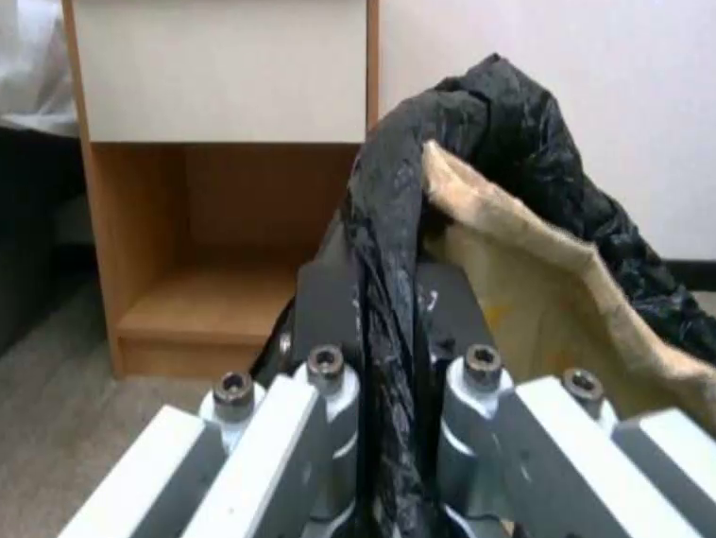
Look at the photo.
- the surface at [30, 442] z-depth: 56.3 centimeters.
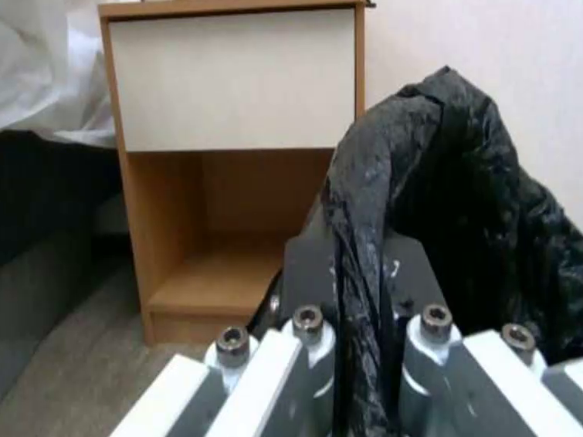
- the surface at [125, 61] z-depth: 57.5 centimeters.
